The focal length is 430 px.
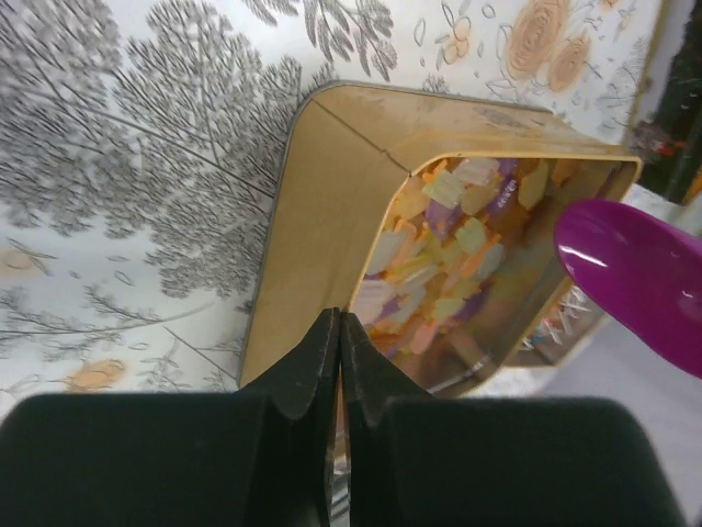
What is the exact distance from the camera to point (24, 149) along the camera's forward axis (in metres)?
0.116

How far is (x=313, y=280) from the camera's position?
15.7 centimetres

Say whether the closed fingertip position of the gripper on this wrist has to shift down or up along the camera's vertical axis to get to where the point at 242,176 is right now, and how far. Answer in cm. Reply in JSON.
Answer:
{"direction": "up", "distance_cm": 5.2}

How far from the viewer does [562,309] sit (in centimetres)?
46.3

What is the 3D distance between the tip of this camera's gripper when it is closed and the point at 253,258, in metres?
0.059

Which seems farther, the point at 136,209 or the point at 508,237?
the point at 508,237

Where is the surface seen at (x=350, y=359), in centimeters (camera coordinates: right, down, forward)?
(0.2, 2.1, 9.7)

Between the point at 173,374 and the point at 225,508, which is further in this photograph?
the point at 173,374

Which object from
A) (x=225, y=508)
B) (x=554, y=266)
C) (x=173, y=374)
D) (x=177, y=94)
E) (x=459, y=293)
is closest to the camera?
(x=225, y=508)

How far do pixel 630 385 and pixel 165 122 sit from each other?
891mm

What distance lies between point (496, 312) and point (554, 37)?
175 millimetres

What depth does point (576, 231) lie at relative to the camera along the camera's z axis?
0.720 ft

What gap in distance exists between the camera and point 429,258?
0.242 m

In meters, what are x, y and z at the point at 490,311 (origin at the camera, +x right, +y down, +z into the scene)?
(0.107, 0.032, 0.310)

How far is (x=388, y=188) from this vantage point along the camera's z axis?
0.392 ft

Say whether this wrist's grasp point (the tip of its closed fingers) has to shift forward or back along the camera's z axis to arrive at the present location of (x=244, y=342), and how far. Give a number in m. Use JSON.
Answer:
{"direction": "forward", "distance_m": 0.073}

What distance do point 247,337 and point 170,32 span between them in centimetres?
14.4

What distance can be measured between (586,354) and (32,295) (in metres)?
0.895

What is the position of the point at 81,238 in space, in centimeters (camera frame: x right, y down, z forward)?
(-8.6, -0.9, 14.0)

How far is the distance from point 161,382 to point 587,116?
0.296 meters

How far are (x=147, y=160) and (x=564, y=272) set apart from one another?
0.237 metres

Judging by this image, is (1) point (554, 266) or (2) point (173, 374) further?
(1) point (554, 266)

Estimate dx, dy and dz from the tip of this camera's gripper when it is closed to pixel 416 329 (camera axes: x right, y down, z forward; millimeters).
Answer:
(51, 24, 143)

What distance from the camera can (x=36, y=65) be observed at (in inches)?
4.19

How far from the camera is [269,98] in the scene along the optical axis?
14.6 cm

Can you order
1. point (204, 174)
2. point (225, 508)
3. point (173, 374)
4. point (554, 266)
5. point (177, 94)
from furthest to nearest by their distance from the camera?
point (554, 266)
point (173, 374)
point (204, 174)
point (177, 94)
point (225, 508)

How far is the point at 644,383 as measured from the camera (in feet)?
2.473
